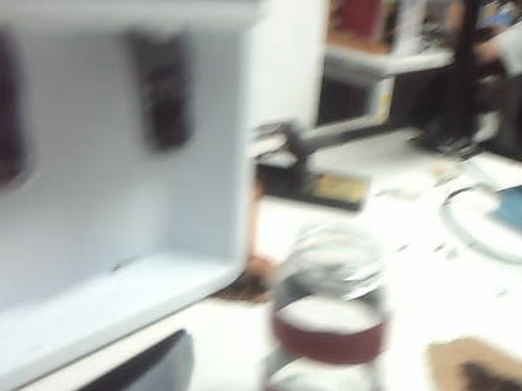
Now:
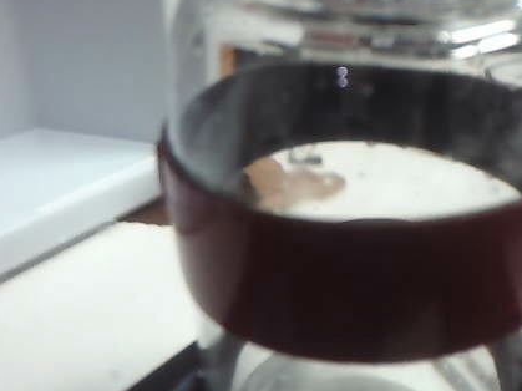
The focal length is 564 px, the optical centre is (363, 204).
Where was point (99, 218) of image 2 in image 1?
[195, 298]
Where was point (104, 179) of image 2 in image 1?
[199, 278]
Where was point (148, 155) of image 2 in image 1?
[222, 267]
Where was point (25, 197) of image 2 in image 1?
[161, 285]
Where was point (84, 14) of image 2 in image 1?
[205, 205]
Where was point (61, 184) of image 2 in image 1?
[178, 279]
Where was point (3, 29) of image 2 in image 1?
[170, 211]
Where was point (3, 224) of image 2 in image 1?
[152, 298]
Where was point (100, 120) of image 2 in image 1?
[202, 249]
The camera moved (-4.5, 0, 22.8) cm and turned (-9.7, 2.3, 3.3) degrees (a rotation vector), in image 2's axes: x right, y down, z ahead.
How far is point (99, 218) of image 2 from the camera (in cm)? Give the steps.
In image 1: (195, 298)
Lens distortion: small
Without the rotation = (195, 298) rotated by (9.7, -2.3, -3.3) degrees = (176, 212)
Parallax in x = 176 − 99 = 77 px
Pixels from centre = 176 − 363 = -187 px
Depth = (focal length × move right − pixels from centre × move ahead) ÷ parallax = (564 × (-4.5) − (-187) × 22.8) ÷ 77 = (-2538 − (-4263.6)) ÷ 77 = 1725.6 ÷ 77 = 22.4 cm
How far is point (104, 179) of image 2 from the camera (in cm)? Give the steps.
In image 1: (199, 278)
Lens distortion: small
Without the rotation = (199, 278) rotated by (9.7, -2.3, -3.3) degrees = (178, 192)
Parallax in x = 178 − 104 = 74 px
Pixels from centre = 178 − 363 = -185 px
Depth = (focal length × move right − pixels from centre × move ahead) ÷ parallax = (564 × (-4.5) − (-185) × 22.8) ÷ 74 = (-2538 − (-4218)) ÷ 74 = 1680 ÷ 74 = 22.7 cm
